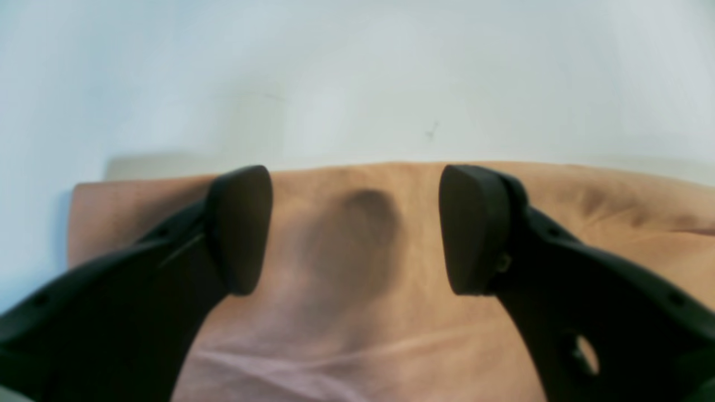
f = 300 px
So how far away from us is pixel [338, 111] in this picture?
=> 153 millimetres
Pick the nearer of pixel [215, 382] and pixel [383, 23].
=> pixel [215, 382]
From where this photo was taken, how far away is pixel [183, 146]?
=> 134 millimetres
Does pixel [238, 348] appear deeper in the image than pixel [289, 33]?
=> no
Estimate how far from the lens pixel [508, 343] is.
=> 138 millimetres
What is the direct line distance between pixel [289, 33] and pixel [383, 23]?
=> 55 millimetres
